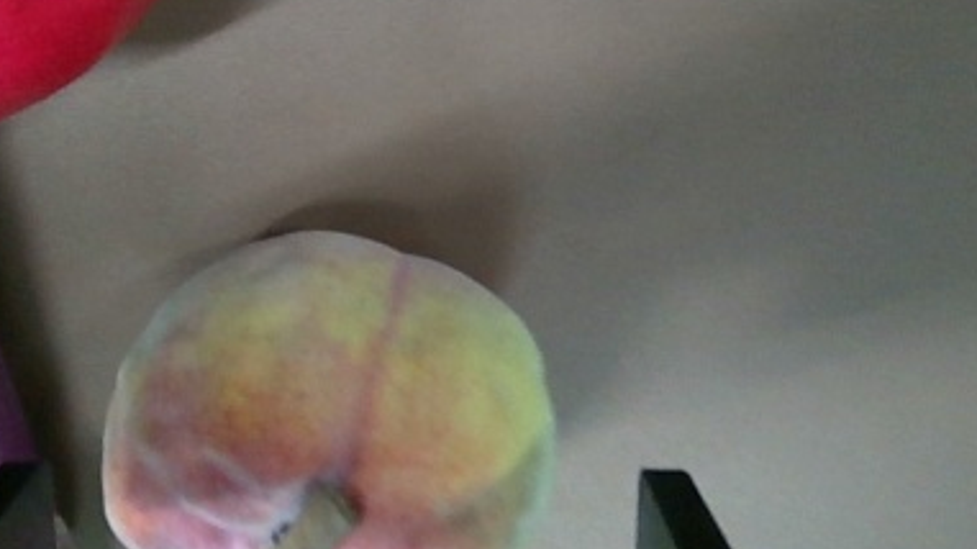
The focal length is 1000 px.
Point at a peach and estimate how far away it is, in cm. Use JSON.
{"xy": [329, 447], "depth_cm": 15.0}
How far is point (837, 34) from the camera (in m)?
0.183
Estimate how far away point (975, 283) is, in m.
0.202
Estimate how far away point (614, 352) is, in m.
0.216
